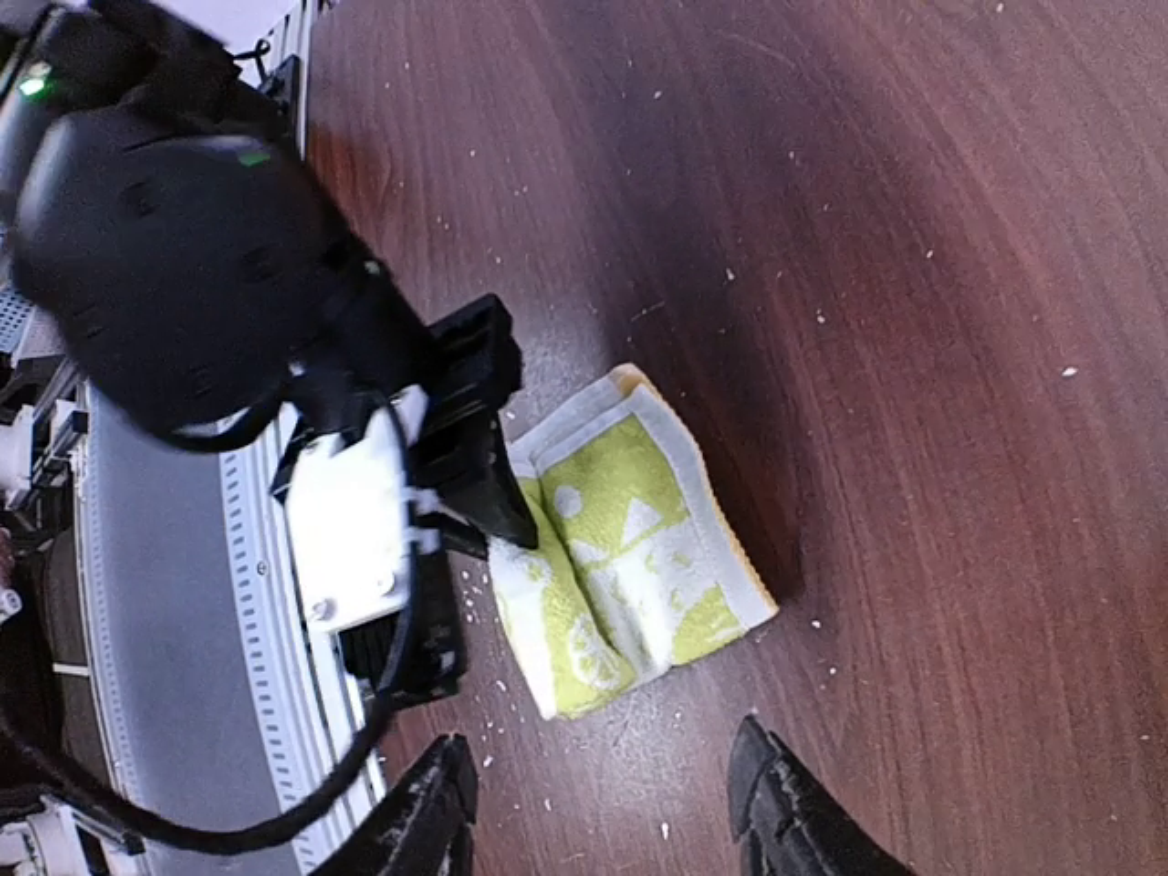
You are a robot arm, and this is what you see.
need width of the towel seen at (630, 548)
It's about 104mm across.
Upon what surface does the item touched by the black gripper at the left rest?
It rests on a dark reddish-brown wooden surface.
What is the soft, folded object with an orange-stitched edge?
A small cloth towel
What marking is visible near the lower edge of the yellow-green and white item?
A citrus slice design
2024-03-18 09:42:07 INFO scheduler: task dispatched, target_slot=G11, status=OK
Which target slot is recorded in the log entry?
The recorded target slot is G11.
